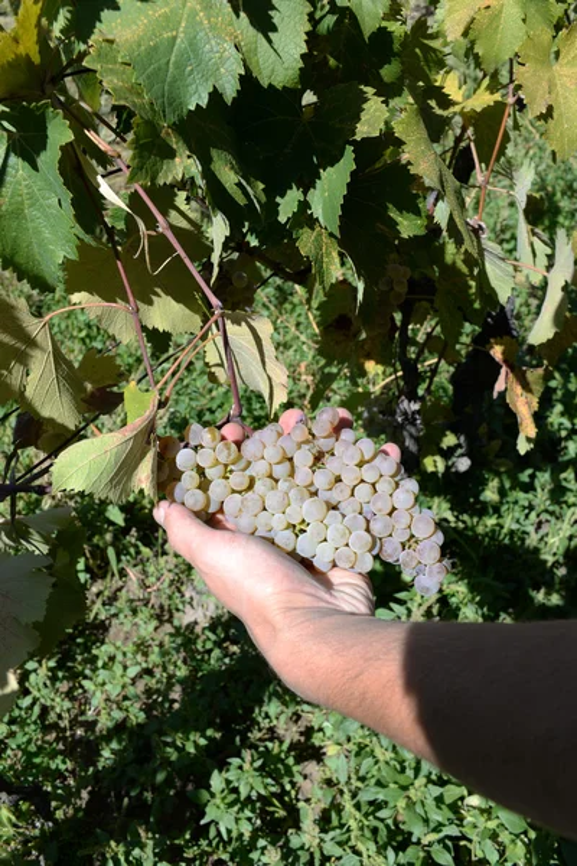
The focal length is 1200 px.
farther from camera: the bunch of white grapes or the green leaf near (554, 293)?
the green leaf

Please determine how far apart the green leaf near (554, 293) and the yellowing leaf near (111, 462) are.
46.1 centimeters

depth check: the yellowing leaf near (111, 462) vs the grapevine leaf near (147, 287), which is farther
the grapevine leaf

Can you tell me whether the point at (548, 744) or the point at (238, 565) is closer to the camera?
the point at (548, 744)

